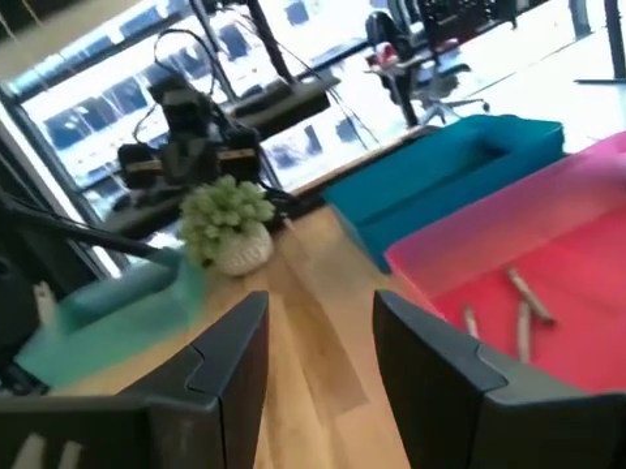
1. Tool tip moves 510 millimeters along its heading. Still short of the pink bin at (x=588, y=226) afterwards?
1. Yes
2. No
2.
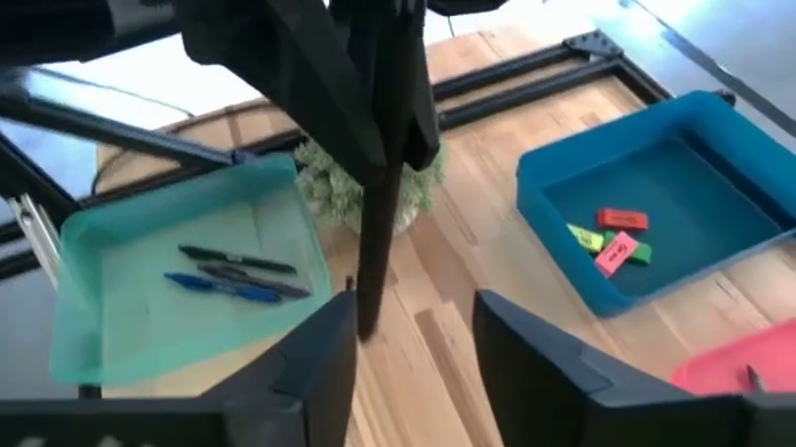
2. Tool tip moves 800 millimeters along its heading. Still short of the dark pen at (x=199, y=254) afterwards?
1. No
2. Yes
1.
